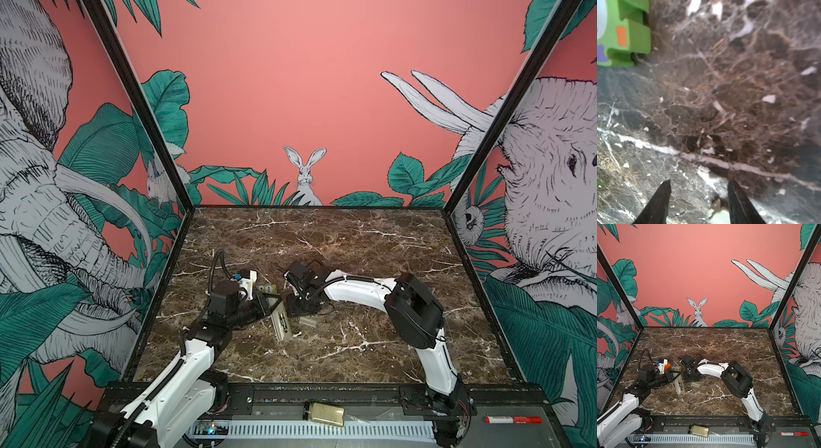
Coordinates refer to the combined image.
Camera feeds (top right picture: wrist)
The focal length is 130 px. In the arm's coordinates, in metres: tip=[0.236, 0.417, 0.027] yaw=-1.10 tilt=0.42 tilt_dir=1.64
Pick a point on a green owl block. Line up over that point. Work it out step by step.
Green owl block: at (598, 32)
Where the gripper would land: (701, 177)
Gap right in the image ≈ -0.056 m
Gap up in the image ≈ 0.098 m
Image right, in the arm's axes = (cos(yaw), sin(yaw)) = (cos(-1.10), sin(-1.10)) = (0.454, -0.891)
Image up, in the arm's axes = (-sin(yaw), cos(yaw)) = (0.891, 0.454)
Move = gap right · image right + gap up · image up = -0.056 · (0.454, -0.891) + 0.098 · (0.891, 0.454) = (0.062, 0.094) m
New position = tip + move = (0.236, 0.417) + (0.062, 0.094) = (0.298, 0.511) m
Length of the move = √(0.062² + 0.094²) = 0.113 m
Lined up already (within 0.02 m)? 0.113 ≥ 0.02, so no
